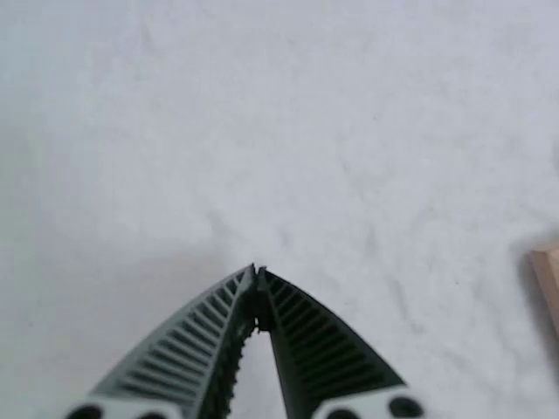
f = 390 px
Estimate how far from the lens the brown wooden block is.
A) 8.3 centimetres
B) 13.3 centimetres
B
